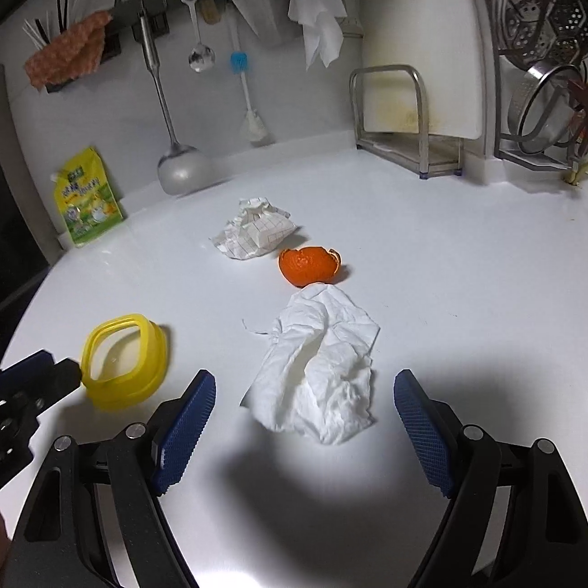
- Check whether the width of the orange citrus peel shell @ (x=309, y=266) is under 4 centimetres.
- yes
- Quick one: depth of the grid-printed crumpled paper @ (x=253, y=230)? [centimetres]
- 22 centimetres
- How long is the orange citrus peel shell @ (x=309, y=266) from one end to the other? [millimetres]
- 44 millimetres
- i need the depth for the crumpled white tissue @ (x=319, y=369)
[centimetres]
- 13 centimetres
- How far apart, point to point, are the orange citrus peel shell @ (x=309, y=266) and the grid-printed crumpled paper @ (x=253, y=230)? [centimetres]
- 6 centimetres
